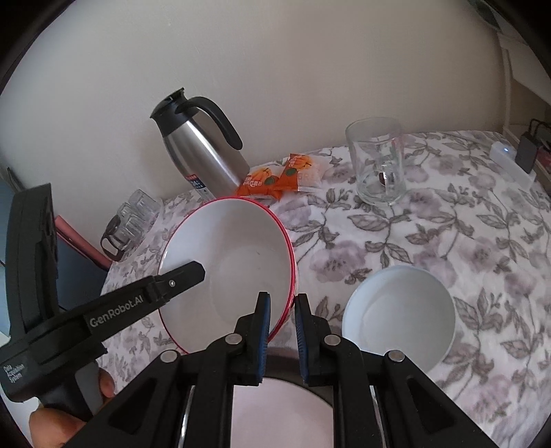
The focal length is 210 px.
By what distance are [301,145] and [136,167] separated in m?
0.542

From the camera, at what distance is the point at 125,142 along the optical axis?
0.478 metres

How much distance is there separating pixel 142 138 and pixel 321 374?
0.684 meters

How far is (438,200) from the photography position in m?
0.253

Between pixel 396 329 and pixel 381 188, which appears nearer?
pixel 396 329

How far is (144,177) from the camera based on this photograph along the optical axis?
59.6 cm

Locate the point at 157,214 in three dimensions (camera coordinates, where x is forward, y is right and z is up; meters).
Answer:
(0.603, -0.397, 0.094)

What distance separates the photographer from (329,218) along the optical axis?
0.321 m

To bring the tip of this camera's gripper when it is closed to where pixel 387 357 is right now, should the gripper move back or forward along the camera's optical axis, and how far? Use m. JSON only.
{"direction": "back", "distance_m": 0.065}

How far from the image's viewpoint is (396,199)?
285mm

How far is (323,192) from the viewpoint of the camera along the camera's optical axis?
1.165 ft

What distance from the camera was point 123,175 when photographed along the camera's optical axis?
591 mm

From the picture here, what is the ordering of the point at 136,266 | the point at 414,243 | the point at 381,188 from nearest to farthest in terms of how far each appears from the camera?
the point at 414,243, the point at 381,188, the point at 136,266

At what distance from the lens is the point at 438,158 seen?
0.289 meters

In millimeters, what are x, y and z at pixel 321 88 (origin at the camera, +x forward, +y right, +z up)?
(346, 88, 318)

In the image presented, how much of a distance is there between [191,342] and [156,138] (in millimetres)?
580

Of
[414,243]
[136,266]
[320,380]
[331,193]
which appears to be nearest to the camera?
[320,380]

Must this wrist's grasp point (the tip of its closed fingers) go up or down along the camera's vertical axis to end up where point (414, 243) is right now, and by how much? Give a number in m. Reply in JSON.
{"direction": "up", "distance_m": 0.036}

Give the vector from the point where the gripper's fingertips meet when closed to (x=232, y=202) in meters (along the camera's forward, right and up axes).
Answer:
(0.034, -0.038, 0.069)

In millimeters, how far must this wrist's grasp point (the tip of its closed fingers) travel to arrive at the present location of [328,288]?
150

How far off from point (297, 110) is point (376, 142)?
0.253m

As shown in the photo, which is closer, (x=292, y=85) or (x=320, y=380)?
(x=320, y=380)

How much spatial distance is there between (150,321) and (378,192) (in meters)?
0.492

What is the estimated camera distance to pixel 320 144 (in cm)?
45.2

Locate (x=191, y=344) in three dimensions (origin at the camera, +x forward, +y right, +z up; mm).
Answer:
(131, -63, -73)

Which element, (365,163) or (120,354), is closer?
(365,163)

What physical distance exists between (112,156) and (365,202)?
78.5 centimetres
